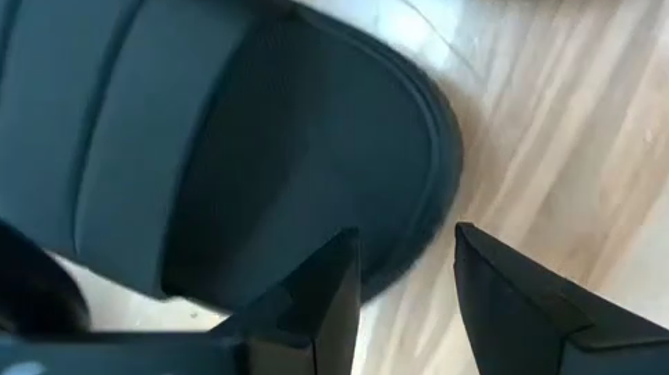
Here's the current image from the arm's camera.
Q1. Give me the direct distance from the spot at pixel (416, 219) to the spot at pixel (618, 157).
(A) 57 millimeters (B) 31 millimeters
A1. A

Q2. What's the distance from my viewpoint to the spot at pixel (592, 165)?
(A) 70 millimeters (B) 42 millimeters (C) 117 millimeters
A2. C

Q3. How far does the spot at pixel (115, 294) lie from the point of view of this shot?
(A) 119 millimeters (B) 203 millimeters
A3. B

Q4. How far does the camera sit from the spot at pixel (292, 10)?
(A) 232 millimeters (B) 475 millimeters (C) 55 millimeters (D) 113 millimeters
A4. D

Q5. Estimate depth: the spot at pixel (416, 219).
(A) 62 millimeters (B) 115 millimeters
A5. B

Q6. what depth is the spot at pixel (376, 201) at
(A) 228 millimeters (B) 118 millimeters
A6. B

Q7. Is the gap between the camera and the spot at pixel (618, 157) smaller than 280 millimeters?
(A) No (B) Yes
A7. B

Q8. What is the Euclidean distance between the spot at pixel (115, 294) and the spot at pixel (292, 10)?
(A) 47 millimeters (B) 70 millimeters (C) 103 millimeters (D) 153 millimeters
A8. D

